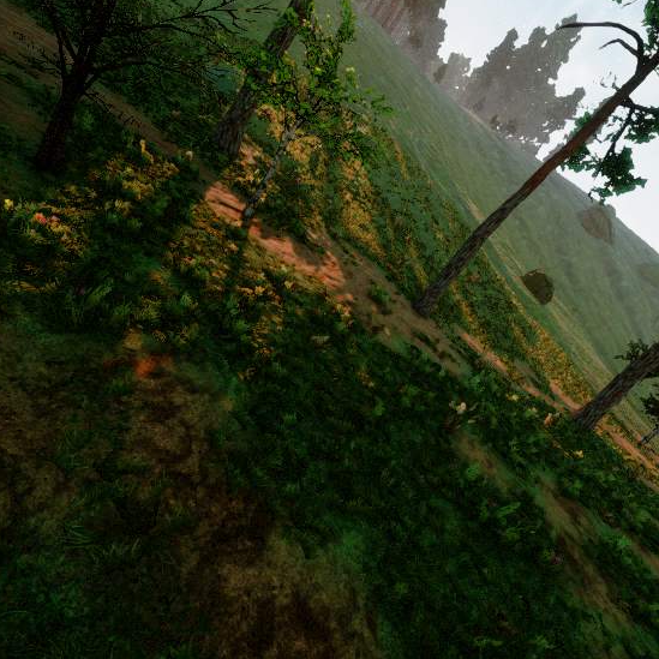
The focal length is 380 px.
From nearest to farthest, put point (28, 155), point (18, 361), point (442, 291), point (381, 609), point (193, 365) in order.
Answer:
point (18, 361) < point (381, 609) < point (193, 365) < point (28, 155) < point (442, 291)

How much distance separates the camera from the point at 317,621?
3.32 meters

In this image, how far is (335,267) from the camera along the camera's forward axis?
12.3 metres

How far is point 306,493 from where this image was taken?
4.22m

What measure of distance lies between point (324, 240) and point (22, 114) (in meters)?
9.16

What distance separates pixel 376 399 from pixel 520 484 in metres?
3.58

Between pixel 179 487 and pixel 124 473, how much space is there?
1.56 feet

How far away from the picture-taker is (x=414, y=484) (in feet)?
18.2

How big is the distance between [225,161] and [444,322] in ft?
39.0

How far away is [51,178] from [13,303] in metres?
3.02

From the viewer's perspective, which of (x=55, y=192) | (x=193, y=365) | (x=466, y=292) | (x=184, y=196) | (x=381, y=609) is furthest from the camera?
(x=466, y=292)

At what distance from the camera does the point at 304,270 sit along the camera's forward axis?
9940 millimetres

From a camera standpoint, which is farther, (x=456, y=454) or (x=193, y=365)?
(x=456, y=454)

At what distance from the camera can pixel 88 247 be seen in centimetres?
504

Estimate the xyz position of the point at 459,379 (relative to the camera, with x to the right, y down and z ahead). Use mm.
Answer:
(3387, 1322, 9971)

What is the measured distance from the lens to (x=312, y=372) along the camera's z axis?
6.20m

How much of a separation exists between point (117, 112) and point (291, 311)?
29.0 ft

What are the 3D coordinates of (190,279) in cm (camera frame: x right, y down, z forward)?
(-220, -80, 612)

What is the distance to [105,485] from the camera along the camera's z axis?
3026 mm

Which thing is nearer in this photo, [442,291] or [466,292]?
[442,291]

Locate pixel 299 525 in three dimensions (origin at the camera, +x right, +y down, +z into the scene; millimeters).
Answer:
(-299, 1959, 3823)

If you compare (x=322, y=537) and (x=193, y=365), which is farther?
(x=193, y=365)

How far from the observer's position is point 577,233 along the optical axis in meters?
78.2
